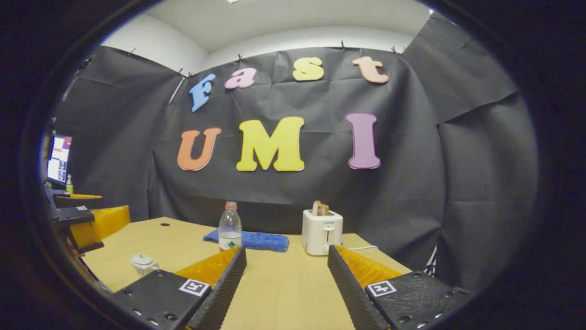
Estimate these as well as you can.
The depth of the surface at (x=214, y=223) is 0.791 metres.
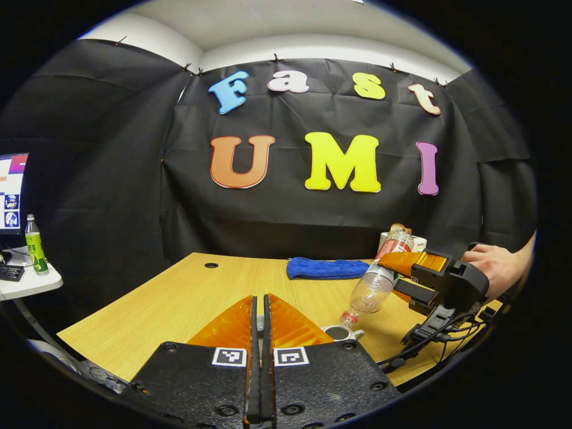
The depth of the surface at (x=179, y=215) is 0.849 metres.
